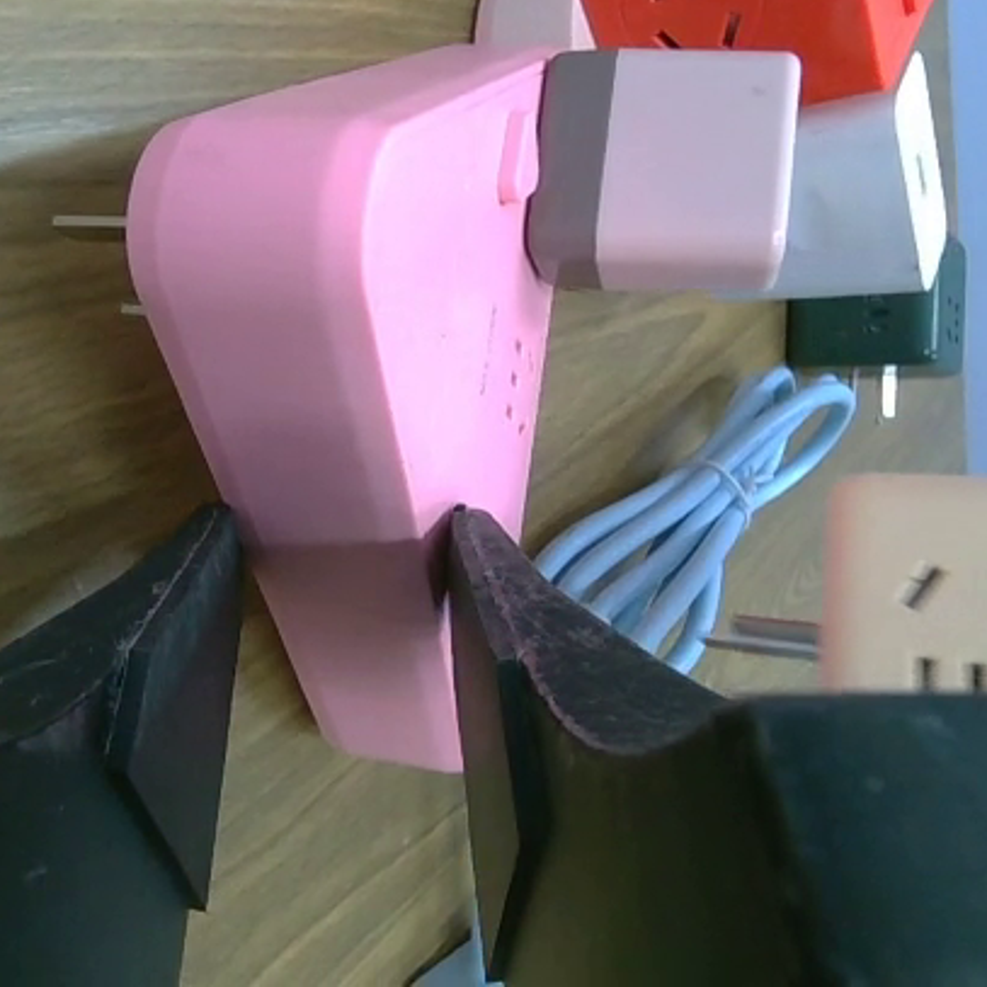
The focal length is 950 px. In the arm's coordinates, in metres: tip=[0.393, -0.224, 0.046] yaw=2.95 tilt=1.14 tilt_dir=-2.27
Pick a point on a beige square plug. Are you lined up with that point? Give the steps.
Beige square plug: at (966, 585)
Going straight down, the gripper lands at: (345, 521)
Error right in the picture ≈ 0.061 m
Error up in the picture ≈ -0.011 m
Picture right, in the arm's axes = (cos(yaw), sin(yaw)) = (cos(2.95), sin(2.95)) = (-0.982, 0.190)
Picture up, in the arm's axes = (-sin(yaw), cos(yaw)) = (-0.190, -0.982)
Move = error right × picture right + error up × picture up = 0.061 × (-0.982, 0.190) + (-0.011) × (-0.190, -0.982) = (-0.058, 0.022) m
New position = tip + move = (0.393, -0.224) + (-0.058, 0.022) = (0.335, -0.202) m
Distance to move = √((-0.058)² + 0.022²) = 0.062 m
Lined up (within 0.02 m)? 0.062 ≥ 0.02, so no
